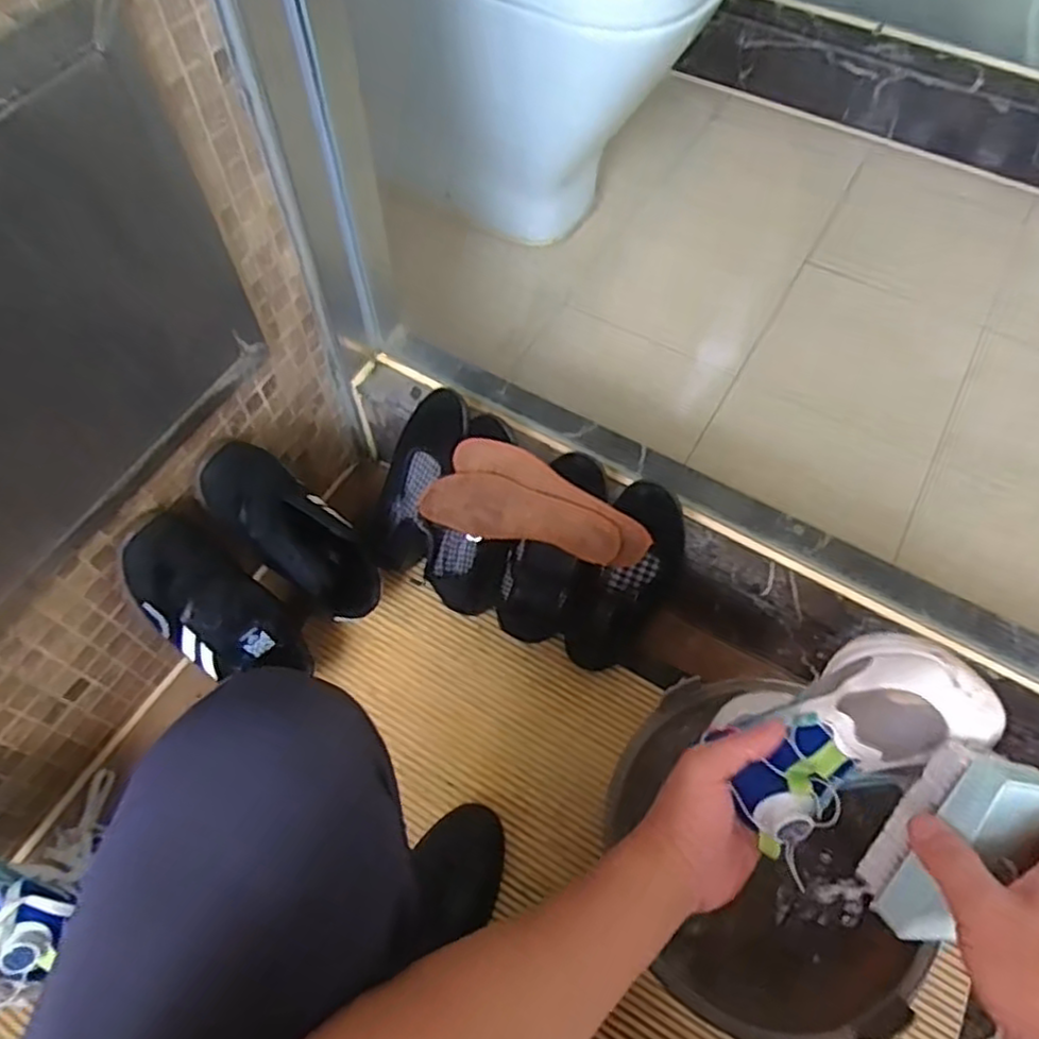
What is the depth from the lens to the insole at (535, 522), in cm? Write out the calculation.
Opposite edges: (428, 490), (624, 533)
Real span across the view: about 22.3 cm
Span in pixels = sqrt((624 - 428)^2 + (533 - 490)^2) = 201 px
Focal length: about 750 px
Depth = focal length * real span / span in pixels = 750 * 22.3 / 201 = 83.2 cm
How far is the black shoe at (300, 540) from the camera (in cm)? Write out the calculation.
Opposite edges: (209, 454), (376, 606)
Real span across the view: about 24.5 cm
Span in pixels = sqrt((376 - 209)^2 + (606 - 454)^2) = 226 px
Depth = focal length * real span / span in pixels = 750 * 24.5 / 226 = 81.3 cm
